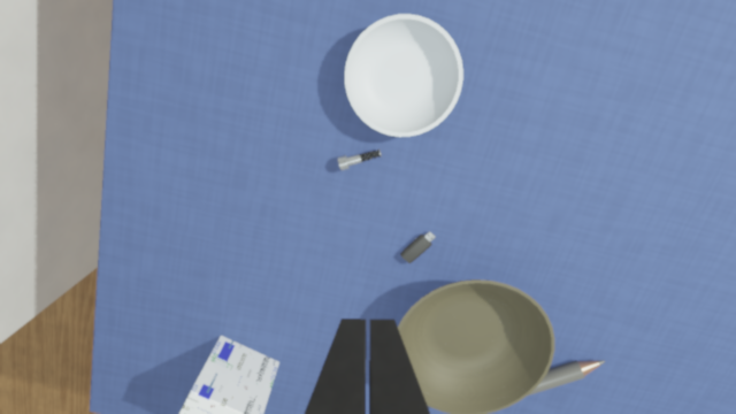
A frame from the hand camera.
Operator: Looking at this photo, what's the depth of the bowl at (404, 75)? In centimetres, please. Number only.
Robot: 36.2
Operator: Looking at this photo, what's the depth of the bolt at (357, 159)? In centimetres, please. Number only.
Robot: 38.0
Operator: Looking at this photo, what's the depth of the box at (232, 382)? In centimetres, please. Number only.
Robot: 40.9
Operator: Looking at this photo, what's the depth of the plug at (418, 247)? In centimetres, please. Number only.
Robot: 40.8
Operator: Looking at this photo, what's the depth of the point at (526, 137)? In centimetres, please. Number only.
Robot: 38.1
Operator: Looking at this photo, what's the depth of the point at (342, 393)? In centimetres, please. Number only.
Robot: 9.1
